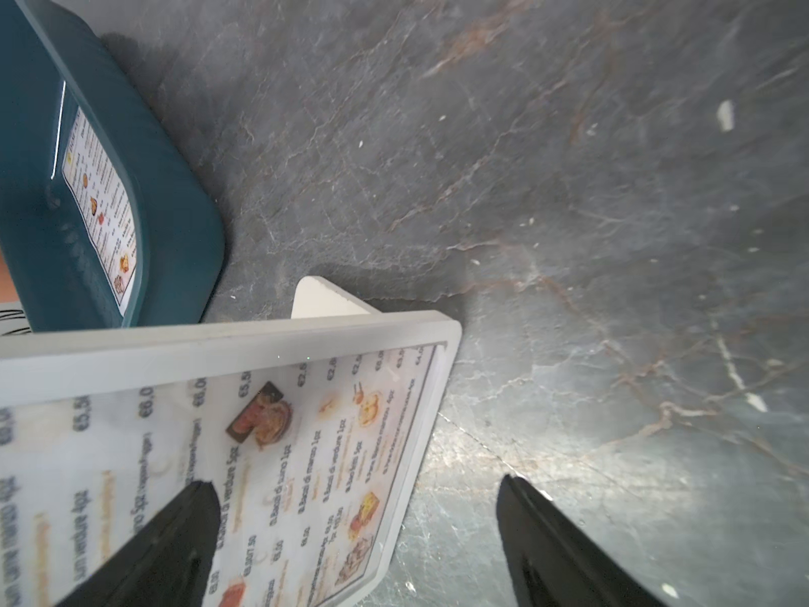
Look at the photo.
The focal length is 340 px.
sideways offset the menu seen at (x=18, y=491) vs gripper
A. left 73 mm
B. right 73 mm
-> A
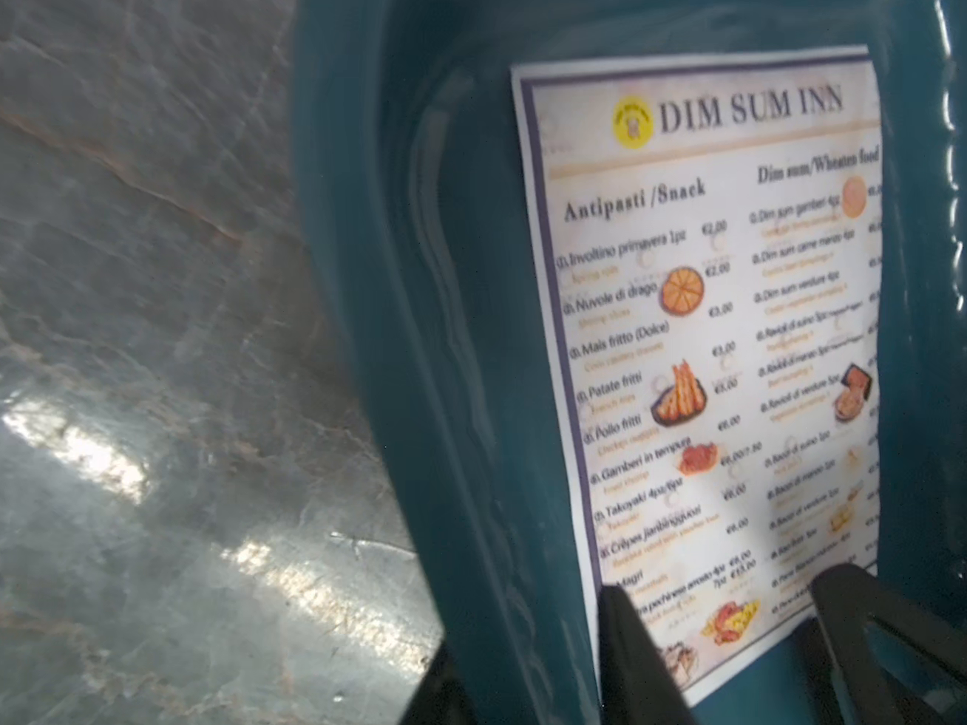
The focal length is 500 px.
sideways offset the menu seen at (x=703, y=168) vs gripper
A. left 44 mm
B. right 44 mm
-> B
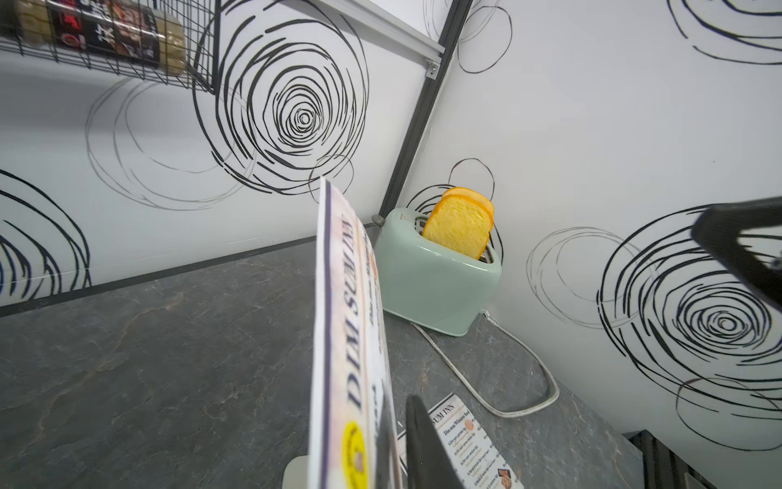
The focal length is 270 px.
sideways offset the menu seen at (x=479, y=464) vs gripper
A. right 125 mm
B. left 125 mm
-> A
